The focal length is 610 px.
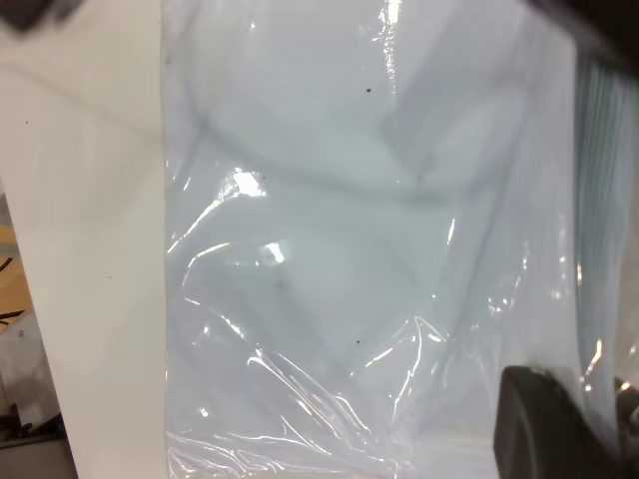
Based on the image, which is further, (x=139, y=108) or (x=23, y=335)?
(x=23, y=335)

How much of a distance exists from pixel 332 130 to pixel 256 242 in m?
0.050

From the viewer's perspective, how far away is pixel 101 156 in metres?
0.311

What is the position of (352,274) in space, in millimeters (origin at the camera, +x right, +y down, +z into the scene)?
(13, 10, 203)

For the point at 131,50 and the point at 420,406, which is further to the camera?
the point at 131,50

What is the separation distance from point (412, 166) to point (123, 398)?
0.600ft

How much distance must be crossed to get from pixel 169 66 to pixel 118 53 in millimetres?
39

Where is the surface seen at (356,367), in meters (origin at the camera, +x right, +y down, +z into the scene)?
(0.014, 0.040, 0.198)

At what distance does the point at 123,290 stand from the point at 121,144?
73 mm

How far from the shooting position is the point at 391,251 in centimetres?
19.6

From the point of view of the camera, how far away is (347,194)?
0.206m

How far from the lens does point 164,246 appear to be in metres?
0.280

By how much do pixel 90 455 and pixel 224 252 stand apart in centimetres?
13.9

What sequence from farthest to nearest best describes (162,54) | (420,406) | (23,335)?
(23,335) > (162,54) > (420,406)

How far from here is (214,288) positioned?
0.770 feet

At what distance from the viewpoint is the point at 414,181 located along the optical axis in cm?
19.2

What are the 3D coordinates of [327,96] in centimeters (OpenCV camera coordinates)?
(0.5, -5.2, 21.4)

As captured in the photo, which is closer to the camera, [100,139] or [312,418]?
[312,418]

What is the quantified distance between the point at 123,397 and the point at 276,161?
144mm

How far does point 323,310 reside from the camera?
20.6cm

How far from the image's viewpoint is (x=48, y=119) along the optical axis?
0.337 m

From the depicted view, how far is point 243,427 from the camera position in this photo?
22.3 cm

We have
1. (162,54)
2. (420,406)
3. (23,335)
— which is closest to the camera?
(420,406)
